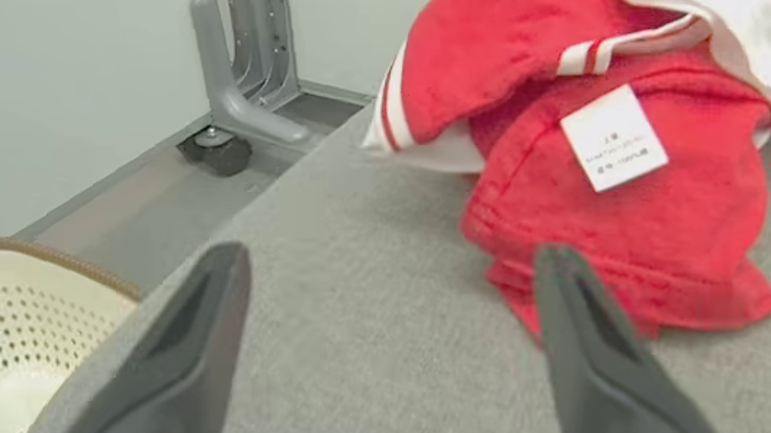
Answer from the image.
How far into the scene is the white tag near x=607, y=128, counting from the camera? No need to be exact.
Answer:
It's 24 cm away.
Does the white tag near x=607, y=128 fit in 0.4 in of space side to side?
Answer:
no
